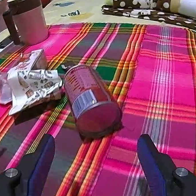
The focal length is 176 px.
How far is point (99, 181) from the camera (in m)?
0.16
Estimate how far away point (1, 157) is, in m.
0.19
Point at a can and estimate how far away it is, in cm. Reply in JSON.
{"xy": [91, 101], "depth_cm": 17.1}
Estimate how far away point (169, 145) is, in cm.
17.2
